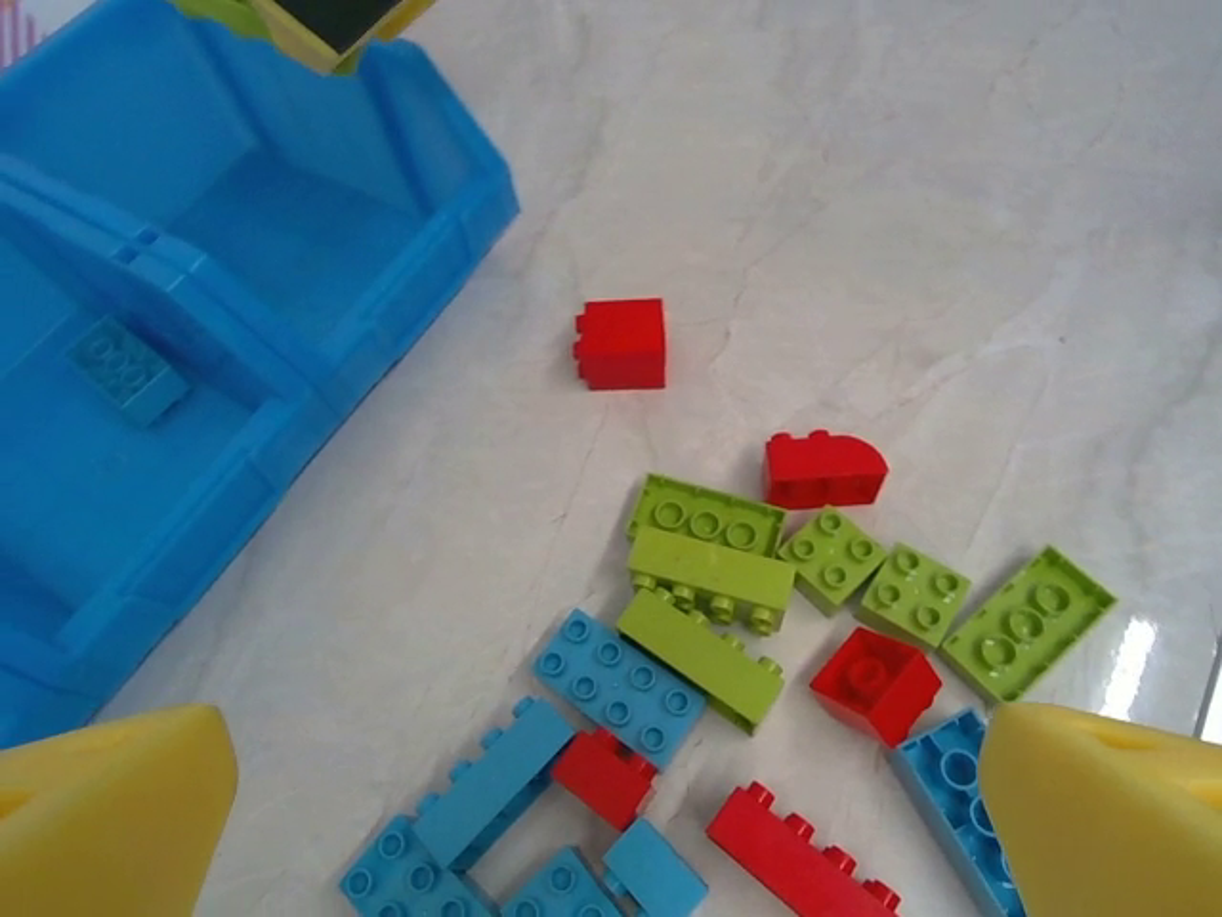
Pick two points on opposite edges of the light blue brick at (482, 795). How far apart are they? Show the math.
Physical size ≈ 6.4 cm
Edge pixels: (428, 850), (562, 716)
Size in the image = √((562 − 428)² + (850 − 716)²) = 190 px
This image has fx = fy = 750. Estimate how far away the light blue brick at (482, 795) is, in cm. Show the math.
Distance from the camera = focal length × physical size ÷ size in the image = 750 × 6.4 ÷ 190 = 25.3 cm
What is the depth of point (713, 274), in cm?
40.3
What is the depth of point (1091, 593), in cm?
29.0
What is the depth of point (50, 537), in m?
0.372
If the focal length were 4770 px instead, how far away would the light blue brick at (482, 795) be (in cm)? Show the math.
Distance from the camera = focal length × physical size ÷ size in the image = 4770 × 6.4 ÷ 190 = 160.7 cm
